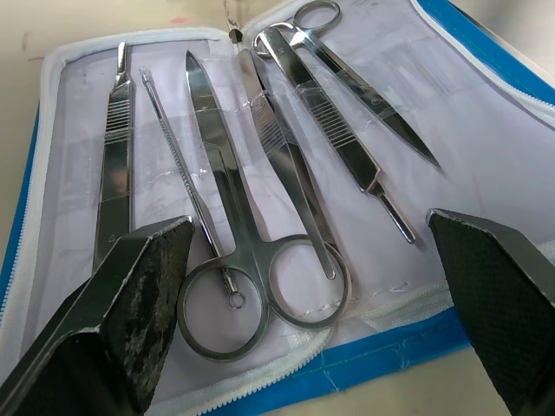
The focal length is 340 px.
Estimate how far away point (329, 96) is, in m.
0.127
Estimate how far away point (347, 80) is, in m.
0.132
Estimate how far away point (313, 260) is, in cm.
9.5
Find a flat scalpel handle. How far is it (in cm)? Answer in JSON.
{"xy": [115, 156], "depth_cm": 11.9}
